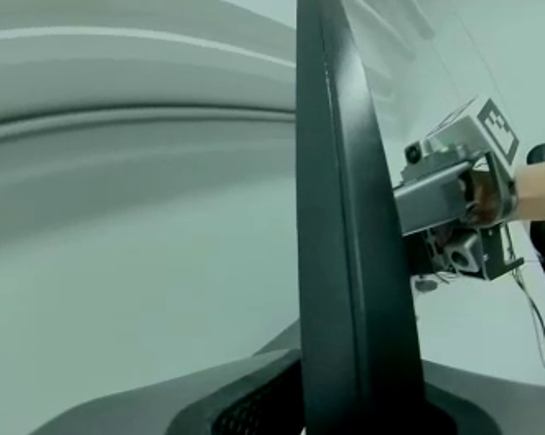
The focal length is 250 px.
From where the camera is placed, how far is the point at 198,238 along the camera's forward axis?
0.769 metres

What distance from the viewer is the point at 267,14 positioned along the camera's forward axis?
0.784 meters

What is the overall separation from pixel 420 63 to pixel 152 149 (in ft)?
6.474

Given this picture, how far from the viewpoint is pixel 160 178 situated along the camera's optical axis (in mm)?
749

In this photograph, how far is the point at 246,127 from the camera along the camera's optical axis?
3.298 feet

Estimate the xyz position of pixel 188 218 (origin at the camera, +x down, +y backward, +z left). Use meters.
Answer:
(0.001, -0.769, 0.259)

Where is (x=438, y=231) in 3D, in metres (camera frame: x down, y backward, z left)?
(0.012, -0.192, -0.149)

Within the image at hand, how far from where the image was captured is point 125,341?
1.870 feet

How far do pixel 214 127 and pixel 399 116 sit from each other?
1.565 metres

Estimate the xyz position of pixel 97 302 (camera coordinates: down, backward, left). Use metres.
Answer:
(0.204, -0.564, 0.446)

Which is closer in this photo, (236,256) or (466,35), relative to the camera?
(236,256)

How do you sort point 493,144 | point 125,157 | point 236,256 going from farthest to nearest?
point 236,256 → point 125,157 → point 493,144

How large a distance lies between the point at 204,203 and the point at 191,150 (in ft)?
0.617

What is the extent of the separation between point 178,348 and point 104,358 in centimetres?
19.5

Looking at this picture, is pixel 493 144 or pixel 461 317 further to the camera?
pixel 461 317

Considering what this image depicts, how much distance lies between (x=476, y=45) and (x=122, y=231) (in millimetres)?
2351

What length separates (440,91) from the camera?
4.956 ft

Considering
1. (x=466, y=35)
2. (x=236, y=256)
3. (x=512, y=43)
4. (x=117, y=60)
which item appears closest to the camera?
(x=117, y=60)

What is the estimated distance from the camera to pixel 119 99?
0.674m

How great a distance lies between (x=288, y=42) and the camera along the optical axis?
93.9 centimetres

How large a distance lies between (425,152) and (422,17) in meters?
1.455

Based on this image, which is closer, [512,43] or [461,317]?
[461,317]

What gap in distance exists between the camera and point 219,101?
0.902 meters
